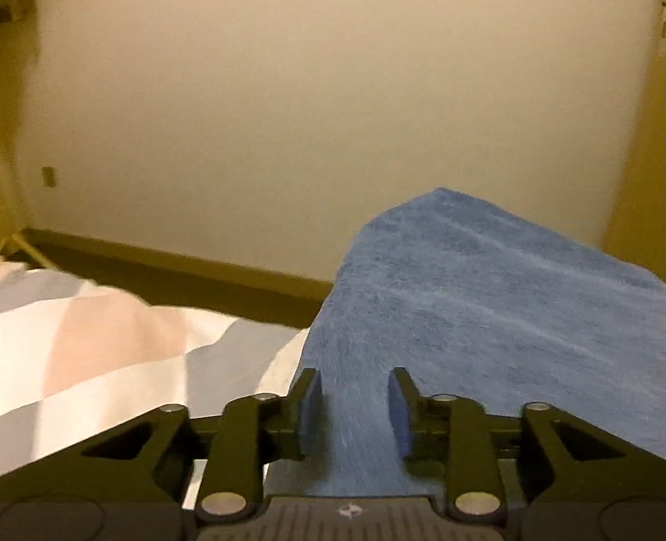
Query: Which of the two, point column 574, row 53 or point column 193, row 4, is further from the camera?
Result: Point column 193, row 4
Query: Point column 98, row 262 and point column 153, row 168: which is further from the camera?
Result: Point column 98, row 262
Query: From where this photo was taken, how far away is point column 332, row 257 (feet)?
Result: Approximately 4.4 ft
Query: Depth check: is point column 101, row 193 in front of point column 283, row 56 from the camera's point of view?
Result: No
Query: Now find how far point column 101, row 193 is from point column 193, row 4. [feet]
Result: Approximately 2.6 ft
Query: What's the length of the vector from point column 283, row 56 to point column 98, row 262 (feet)?
Result: Approximately 3.7 ft
